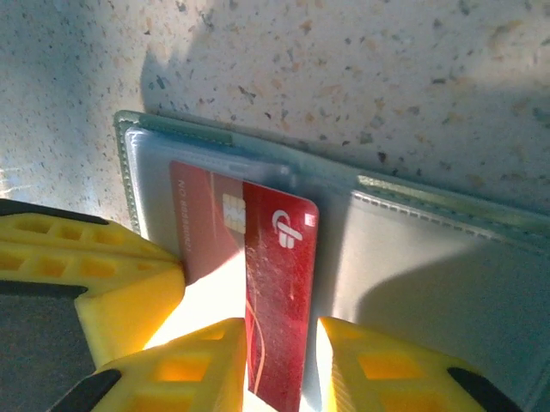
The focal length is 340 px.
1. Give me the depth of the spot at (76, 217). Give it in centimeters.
Depth: 12.6 centimeters.
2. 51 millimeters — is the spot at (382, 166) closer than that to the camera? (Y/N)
N
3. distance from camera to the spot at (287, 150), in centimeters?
9.1 centimeters or so.
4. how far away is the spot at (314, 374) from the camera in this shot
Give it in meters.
Estimated at 0.112 meters.
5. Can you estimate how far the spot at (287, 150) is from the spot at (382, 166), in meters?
About 0.026 meters, straight-line.
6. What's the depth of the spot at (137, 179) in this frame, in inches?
That's 5.1 inches.
